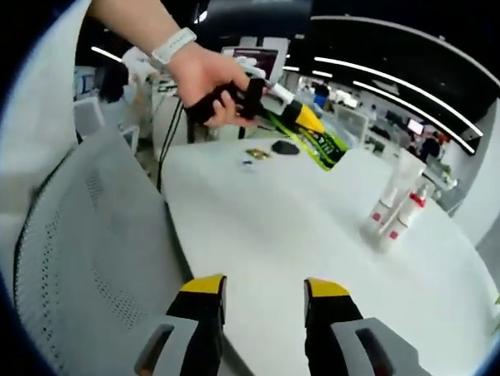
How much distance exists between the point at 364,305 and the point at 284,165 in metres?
0.396

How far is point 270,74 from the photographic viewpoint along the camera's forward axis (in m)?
0.605

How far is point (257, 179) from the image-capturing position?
0.396 m

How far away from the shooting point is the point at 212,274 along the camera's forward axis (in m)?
0.198

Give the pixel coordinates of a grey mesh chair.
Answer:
(92, 263)

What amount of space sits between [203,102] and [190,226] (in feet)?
0.588

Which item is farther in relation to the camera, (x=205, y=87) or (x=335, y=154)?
(x=335, y=154)

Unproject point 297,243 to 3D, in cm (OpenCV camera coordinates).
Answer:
(7.5, 8.7, 25.9)

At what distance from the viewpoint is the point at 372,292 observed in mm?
186

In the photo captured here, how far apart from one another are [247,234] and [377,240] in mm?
253

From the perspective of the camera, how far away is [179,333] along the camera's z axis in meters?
0.046

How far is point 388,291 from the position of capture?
0.185 m

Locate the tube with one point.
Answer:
[401,180]

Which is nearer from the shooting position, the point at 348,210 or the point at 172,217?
the point at 172,217

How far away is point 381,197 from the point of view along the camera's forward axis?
10.19 inches

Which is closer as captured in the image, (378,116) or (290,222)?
(290,222)

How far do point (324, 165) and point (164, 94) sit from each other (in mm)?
1775

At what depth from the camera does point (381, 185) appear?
530 mm

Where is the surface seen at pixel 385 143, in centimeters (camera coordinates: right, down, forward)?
(190.3, -67.0, 187.1)

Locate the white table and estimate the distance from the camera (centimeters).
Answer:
(258, 230), 27.1 centimeters
